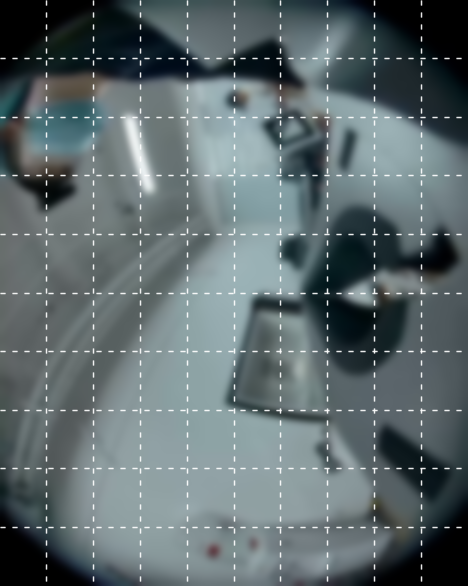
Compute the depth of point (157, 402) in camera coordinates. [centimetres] approximately 89 centimeters
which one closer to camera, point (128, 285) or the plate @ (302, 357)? the plate @ (302, 357)
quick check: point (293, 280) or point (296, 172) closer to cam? point (296, 172)
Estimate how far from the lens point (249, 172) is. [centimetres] approximately 196 centimeters
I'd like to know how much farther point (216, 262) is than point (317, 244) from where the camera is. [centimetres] approximately 219 centimeters
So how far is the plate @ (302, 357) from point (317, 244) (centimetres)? approximately 56 centimeters
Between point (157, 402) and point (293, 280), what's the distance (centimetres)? approximately 196 centimeters
